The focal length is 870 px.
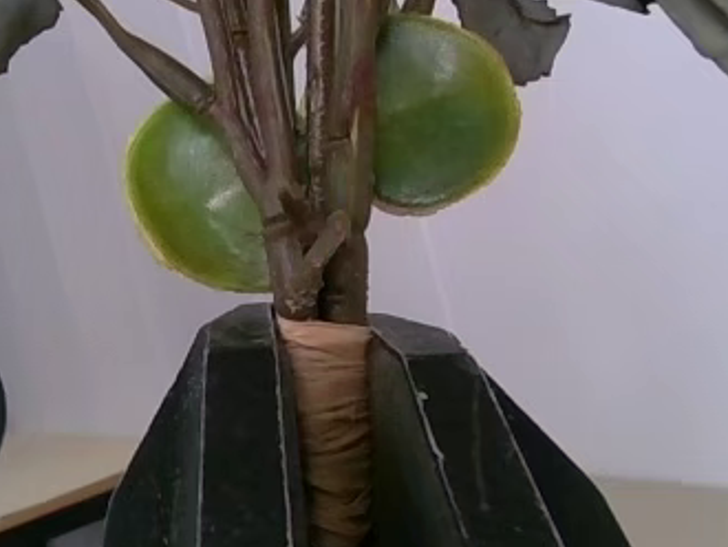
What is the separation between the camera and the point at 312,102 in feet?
0.312

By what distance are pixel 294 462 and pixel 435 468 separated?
11 millimetres

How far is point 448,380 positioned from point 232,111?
0.040m

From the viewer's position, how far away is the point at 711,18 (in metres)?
0.113

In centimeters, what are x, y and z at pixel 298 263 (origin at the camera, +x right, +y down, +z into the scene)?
(-0.7, -0.1, 9.5)

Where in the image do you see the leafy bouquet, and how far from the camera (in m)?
(325,389), 0.086 m

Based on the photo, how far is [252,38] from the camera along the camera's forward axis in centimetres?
9.5

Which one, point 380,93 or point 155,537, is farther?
point 380,93

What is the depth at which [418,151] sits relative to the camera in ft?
0.327

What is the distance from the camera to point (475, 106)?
10.1 centimetres

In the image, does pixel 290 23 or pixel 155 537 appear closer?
pixel 155 537

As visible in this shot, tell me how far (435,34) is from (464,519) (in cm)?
5.8

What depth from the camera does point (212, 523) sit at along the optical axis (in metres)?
0.061

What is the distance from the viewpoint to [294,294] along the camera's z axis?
3.71 inches

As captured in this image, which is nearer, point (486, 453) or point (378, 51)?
point (486, 453)

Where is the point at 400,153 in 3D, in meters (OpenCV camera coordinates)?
(0.004, -0.014, 0.099)

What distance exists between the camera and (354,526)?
0.284 ft
